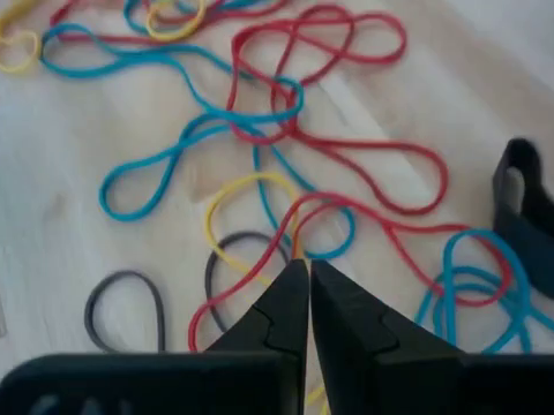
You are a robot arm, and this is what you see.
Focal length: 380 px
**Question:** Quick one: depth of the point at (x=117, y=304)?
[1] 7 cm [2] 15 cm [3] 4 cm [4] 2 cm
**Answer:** [2] 15 cm

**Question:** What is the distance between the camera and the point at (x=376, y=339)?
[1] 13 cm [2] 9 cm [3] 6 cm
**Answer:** [3] 6 cm

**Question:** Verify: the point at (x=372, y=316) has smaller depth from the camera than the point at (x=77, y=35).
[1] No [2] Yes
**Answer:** [2] Yes

